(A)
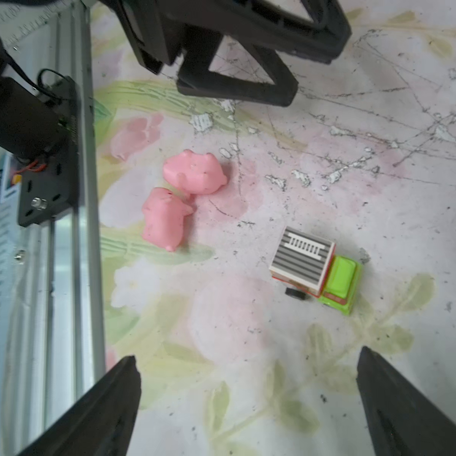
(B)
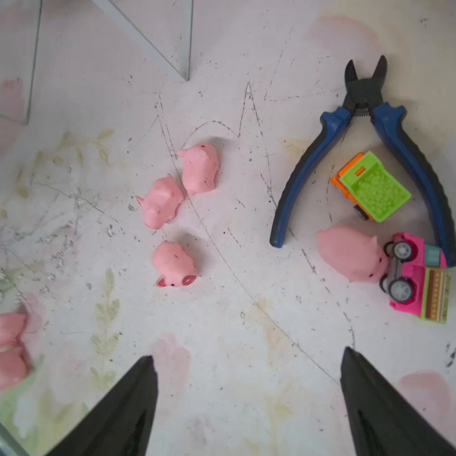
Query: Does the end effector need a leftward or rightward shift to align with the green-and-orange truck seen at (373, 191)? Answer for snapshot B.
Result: right
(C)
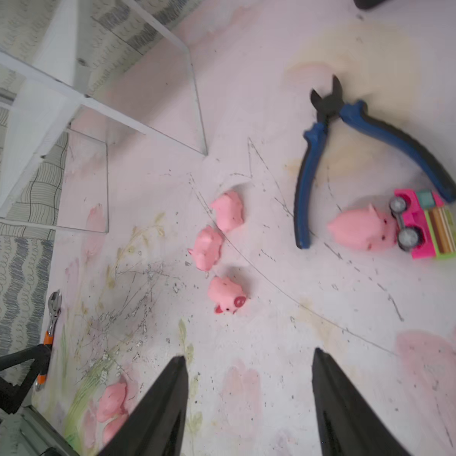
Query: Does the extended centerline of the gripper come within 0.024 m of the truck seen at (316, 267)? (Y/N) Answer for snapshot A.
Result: N
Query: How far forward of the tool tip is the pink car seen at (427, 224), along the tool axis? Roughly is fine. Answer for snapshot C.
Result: 0.09 m
